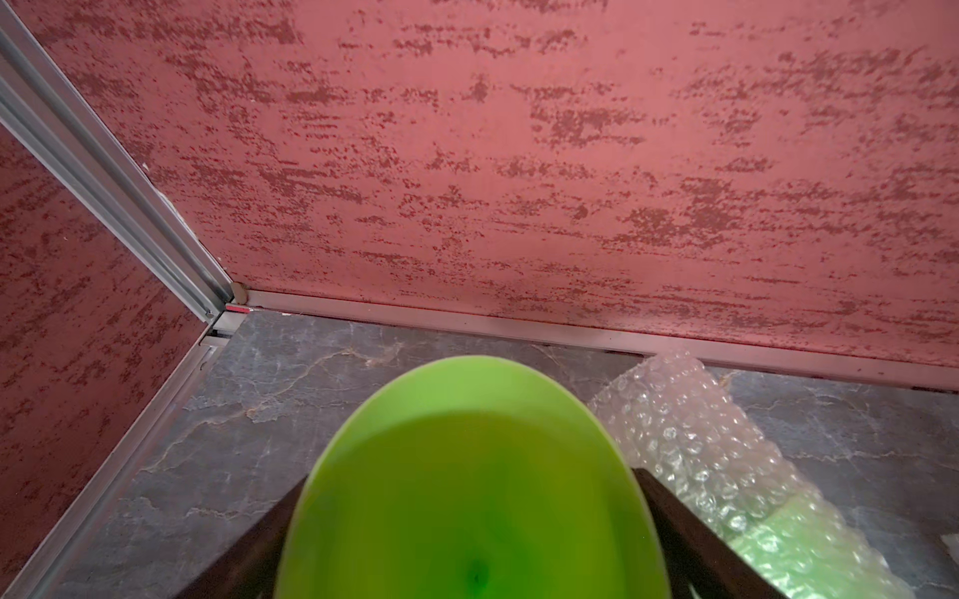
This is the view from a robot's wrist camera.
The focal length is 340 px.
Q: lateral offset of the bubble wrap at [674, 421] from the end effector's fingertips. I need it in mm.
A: Right by 94 millimetres.
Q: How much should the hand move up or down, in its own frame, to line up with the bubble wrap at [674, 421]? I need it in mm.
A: Down by 33 millimetres.
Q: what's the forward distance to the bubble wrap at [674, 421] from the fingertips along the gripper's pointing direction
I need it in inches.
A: 2.2 inches.
